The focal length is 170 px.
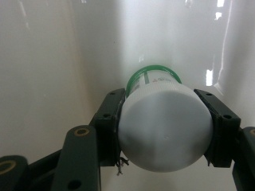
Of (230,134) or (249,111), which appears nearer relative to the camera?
(230,134)

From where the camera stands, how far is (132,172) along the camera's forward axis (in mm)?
178

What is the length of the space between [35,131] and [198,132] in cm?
14.4

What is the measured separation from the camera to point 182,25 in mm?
113

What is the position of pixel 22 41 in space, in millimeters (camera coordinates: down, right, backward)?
(-38, -72, -126)

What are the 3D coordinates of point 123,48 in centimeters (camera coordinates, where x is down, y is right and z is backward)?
(-3.3, -0.2, -12.3)

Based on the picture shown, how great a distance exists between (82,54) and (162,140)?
0.087 metres

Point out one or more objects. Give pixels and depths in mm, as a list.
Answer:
- white cylindrical bottle (165, 133): 73 mm

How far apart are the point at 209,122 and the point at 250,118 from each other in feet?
0.326

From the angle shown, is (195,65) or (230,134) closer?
(230,134)

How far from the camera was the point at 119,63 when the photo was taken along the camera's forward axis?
12.8 centimetres

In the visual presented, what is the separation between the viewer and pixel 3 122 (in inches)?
6.25

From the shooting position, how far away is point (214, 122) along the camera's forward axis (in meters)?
0.074

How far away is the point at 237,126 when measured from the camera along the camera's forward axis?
0.227 feet

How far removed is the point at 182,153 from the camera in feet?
0.246

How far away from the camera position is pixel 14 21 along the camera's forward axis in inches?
4.74

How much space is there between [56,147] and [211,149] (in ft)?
0.464

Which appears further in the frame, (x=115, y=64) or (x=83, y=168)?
(x=115, y=64)
